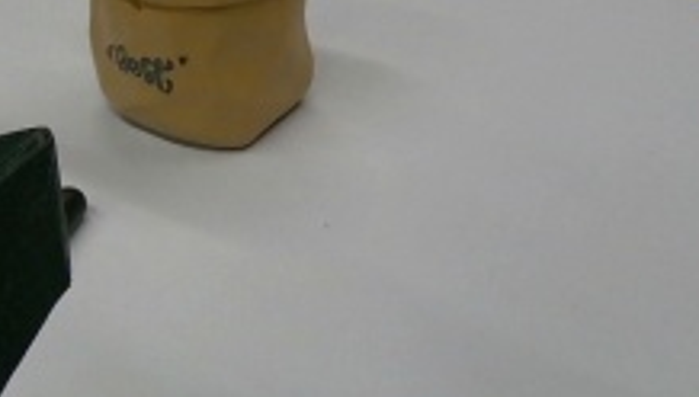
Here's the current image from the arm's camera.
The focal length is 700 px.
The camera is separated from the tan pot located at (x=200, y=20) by 223 mm.
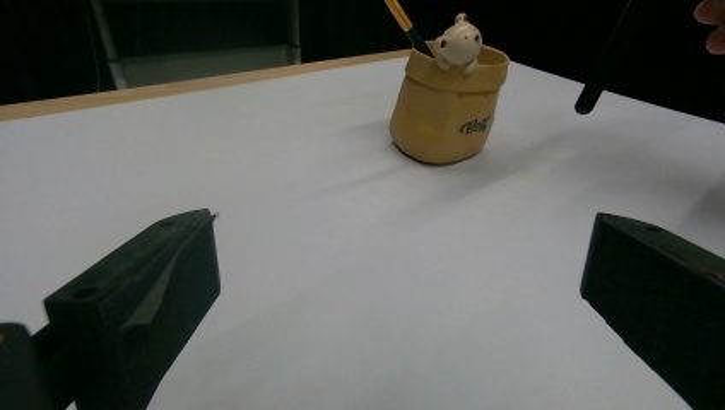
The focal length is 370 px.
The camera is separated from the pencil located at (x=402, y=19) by 264 mm.
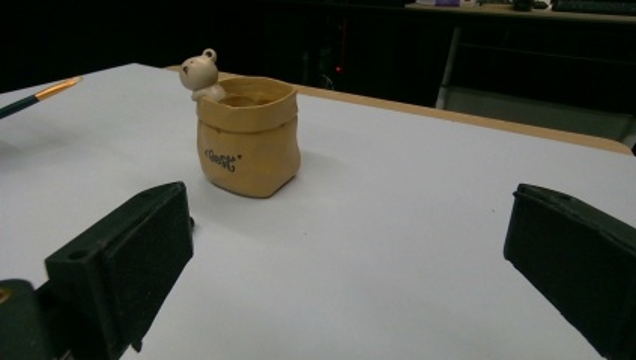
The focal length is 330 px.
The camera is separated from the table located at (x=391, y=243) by 219 mm.
